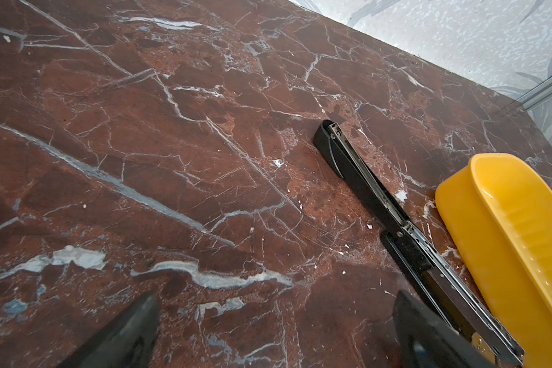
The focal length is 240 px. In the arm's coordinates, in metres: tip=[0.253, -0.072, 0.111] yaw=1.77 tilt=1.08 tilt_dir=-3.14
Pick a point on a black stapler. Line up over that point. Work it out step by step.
Black stapler: at (348, 164)
Where the gripper would land: (222, 321)
Error right in the image ≈ 0.122 m
Error up in the image ≈ 0.145 m
Image right, in the arm's axes = (cos(yaw), sin(yaw)) = (cos(1.77), sin(1.77)) = (-0.198, 0.980)
Image up, in the arm's axes = (-sin(yaw), cos(yaw)) = (-0.980, -0.198)
Move = error right × image right + error up × image up = 0.122 × (-0.198, 0.980) + 0.145 × (-0.980, -0.198) = (-0.166, 0.091) m
Goal = tip + move = (0.253, -0.072) + (-0.166, 0.091) = (0.087, 0.019) m
Length of the move = √((-0.166)² + 0.091²) = 0.189 m
Lined up to begin with (within 0.02 m)? 0.189 ≥ 0.02, so no
